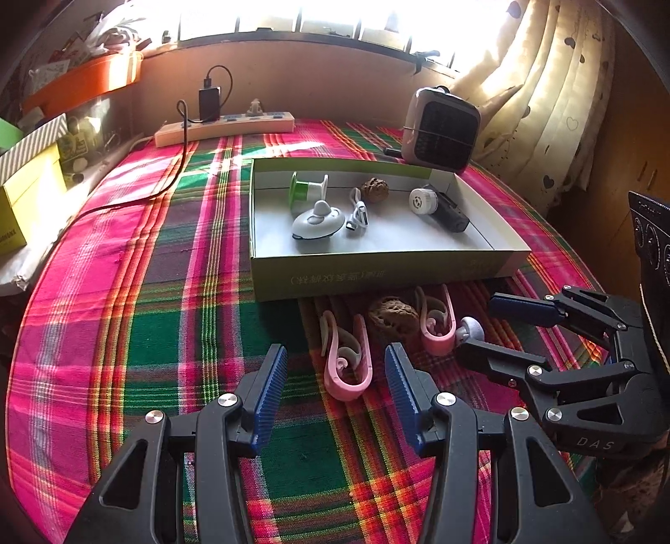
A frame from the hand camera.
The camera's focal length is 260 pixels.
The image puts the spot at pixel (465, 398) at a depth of 13.0 cm.
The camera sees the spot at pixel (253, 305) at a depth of 15.3 cm.
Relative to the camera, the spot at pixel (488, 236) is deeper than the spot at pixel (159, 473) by 20.3 cm.
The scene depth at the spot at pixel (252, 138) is 35.7 cm.
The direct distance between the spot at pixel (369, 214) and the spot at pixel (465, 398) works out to 17.8 cm.
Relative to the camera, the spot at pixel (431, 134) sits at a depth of 31.2 cm.
